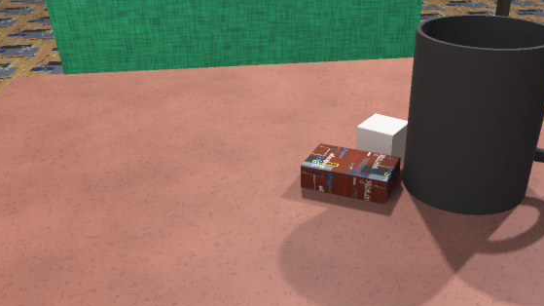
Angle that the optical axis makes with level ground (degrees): 27°
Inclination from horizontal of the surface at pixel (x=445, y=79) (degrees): 90°
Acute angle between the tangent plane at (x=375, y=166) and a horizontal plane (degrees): 0°
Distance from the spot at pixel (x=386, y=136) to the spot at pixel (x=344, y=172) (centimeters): 5.4 centimetres
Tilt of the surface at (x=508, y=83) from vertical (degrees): 0°
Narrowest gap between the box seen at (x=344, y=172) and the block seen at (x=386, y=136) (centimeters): 1.1 centimetres
